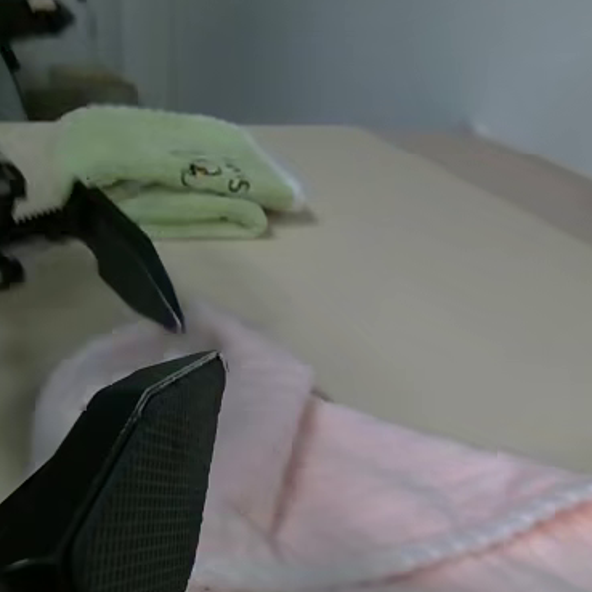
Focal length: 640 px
The horizontal direction the pink cloth at (x=389, y=570) must move in the image to reach the towel at (x=190, y=174) is left.
toward the pink cloth at (x=389, y=570), the camera-relative depth direction for the towel at (x=190, y=174): closer
In image terms, the vertical direction the towel at (x=190, y=174) must move to reach the pink cloth at (x=389, y=570) is down.
